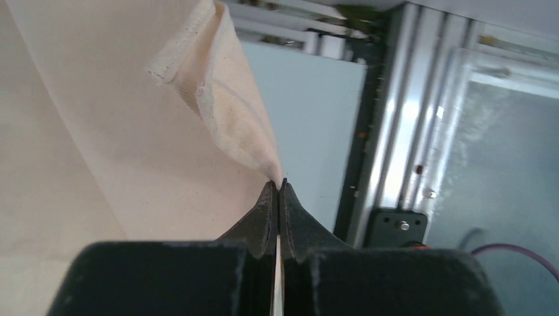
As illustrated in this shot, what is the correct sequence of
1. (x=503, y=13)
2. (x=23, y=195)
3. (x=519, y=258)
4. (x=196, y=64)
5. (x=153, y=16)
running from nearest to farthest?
(x=196, y=64)
(x=153, y=16)
(x=23, y=195)
(x=503, y=13)
(x=519, y=258)

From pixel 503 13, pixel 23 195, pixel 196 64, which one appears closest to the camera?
pixel 196 64

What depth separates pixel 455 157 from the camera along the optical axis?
327 millimetres

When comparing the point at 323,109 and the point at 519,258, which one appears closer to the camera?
the point at 323,109

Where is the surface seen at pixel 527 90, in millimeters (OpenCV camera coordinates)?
(283, -78, 325)

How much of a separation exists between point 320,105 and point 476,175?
0.700 ft

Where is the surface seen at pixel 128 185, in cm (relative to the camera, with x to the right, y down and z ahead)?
(-14.3, 2.5, 26.3)

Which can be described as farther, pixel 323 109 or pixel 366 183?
pixel 366 183

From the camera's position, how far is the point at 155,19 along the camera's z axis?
0.783 ft

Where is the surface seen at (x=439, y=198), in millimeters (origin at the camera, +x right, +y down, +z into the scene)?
(187, 48, 335)

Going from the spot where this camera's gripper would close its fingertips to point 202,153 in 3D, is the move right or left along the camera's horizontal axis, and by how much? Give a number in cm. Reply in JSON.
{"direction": "left", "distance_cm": 7.2}

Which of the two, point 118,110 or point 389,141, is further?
point 389,141

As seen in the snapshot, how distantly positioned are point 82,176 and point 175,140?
0.098 meters

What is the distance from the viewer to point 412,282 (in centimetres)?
3.1

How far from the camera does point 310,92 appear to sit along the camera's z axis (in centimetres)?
28.6

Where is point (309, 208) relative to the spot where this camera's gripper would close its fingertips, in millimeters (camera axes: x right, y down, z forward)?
(32, 38, 160)

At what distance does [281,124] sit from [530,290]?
0.419 metres

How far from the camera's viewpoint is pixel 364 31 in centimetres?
29.5

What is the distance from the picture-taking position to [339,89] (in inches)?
11.43

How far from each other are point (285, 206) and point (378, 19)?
0.272 m

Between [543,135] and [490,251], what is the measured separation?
0.157 m

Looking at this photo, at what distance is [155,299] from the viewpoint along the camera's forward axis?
3.0 centimetres

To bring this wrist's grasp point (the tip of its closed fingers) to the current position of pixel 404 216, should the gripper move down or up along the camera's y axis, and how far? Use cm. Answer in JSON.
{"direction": "down", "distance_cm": 5.0}

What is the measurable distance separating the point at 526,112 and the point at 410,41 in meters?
0.172

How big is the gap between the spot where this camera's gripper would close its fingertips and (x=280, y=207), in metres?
0.040

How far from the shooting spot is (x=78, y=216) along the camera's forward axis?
0.272 metres

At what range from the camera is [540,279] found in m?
0.388
